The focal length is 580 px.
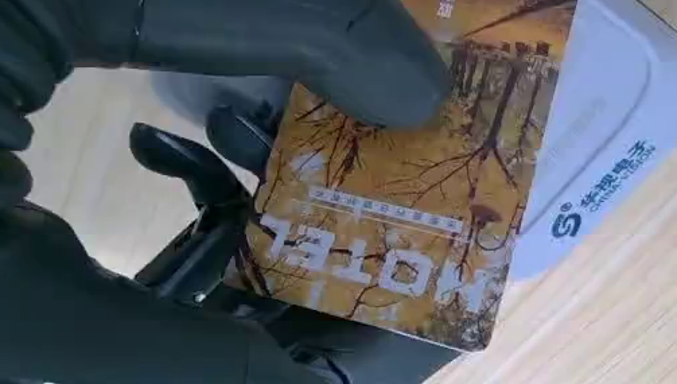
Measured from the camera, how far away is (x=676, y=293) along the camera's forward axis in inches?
6.96

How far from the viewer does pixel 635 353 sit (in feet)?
0.63

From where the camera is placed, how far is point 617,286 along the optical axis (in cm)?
17.8

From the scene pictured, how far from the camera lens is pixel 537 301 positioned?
0.19 meters

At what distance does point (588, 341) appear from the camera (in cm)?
19.2

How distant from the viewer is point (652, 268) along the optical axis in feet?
0.57

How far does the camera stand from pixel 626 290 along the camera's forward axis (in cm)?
17.9

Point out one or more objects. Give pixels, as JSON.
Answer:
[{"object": "brown hotel card", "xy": [431, 171]}, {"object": "white card sensor", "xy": [606, 96]}]

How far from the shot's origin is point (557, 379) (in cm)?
20.4
